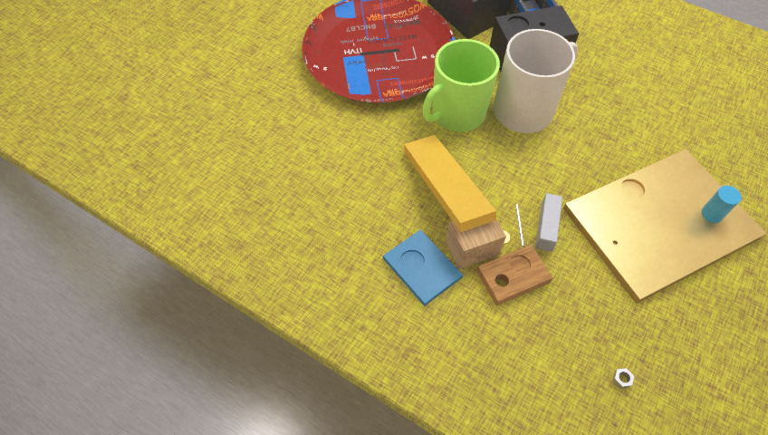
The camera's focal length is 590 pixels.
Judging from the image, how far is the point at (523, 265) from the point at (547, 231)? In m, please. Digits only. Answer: 0.053
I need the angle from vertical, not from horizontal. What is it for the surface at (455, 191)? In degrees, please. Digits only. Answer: 72
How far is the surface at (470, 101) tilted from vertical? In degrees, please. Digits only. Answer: 2
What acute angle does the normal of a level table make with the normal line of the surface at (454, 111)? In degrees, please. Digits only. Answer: 88
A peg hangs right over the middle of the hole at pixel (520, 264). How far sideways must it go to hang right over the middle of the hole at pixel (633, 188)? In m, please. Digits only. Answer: 0.201
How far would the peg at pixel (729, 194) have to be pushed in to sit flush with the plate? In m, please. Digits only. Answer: 0.045
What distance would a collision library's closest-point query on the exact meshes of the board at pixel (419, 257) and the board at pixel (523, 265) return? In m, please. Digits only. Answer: 0.020
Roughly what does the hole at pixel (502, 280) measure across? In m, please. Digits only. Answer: 0.017
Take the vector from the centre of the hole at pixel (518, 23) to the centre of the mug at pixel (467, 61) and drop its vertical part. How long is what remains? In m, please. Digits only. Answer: 0.147
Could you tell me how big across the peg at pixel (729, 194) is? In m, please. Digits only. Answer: 0.028
